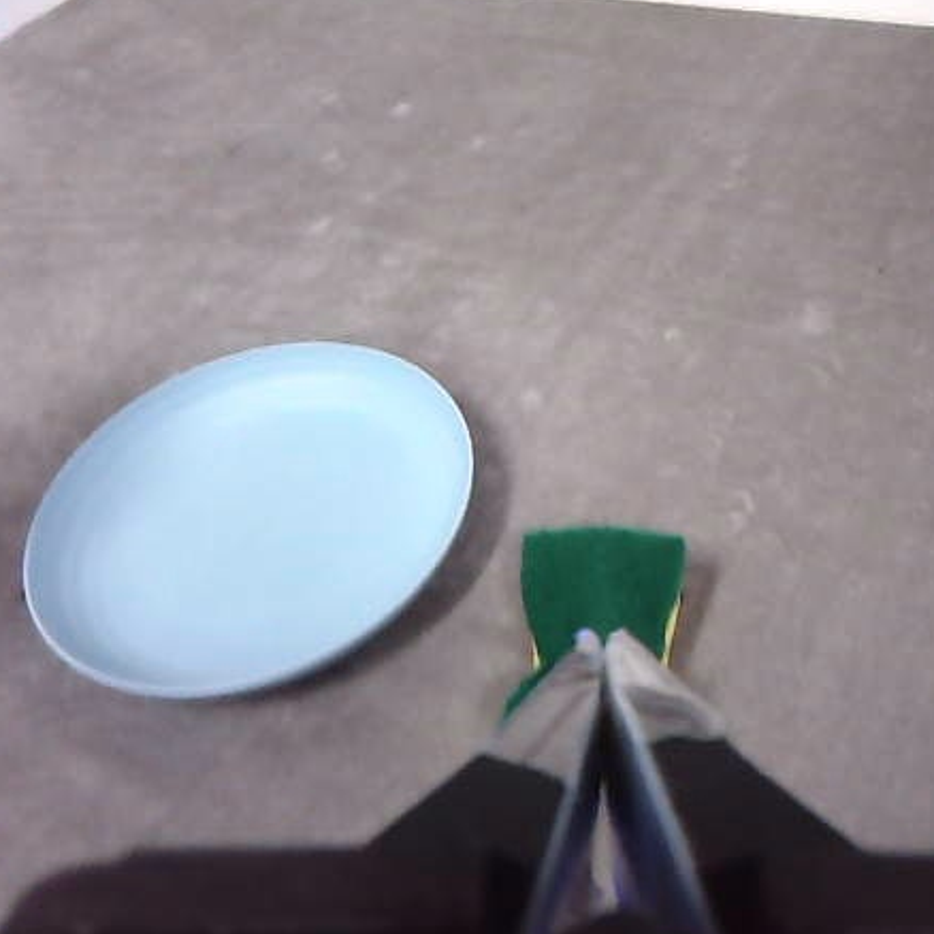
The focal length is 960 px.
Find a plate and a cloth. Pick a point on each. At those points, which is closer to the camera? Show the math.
Plate: pixel (248, 514), depth ~ 45.0 cm
Cloth: pixel (602, 583), depth ~ 37.6 cm
Compare the depths: 37.6 < 45.0
Closer to the camera: cloth
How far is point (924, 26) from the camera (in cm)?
70.7
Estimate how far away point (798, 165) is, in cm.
60.7
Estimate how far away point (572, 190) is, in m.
0.611
